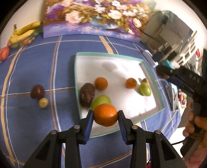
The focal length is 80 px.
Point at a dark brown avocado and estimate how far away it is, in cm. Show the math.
Position in the image: (86, 96)
Edge pixels: (82, 107), (90, 83)
Apparent span = √((90 - 82)² + (107 - 83)²) = 25 px
Physical span ≈ 5.7 cm
Depth = focal length · physical span / apparent span = 80 · 5.7 / 25 = 18.2 cm
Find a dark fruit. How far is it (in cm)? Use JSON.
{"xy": [37, 91], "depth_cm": 13.4}
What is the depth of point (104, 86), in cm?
19.7
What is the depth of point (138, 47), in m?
0.432
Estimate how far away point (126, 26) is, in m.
0.330
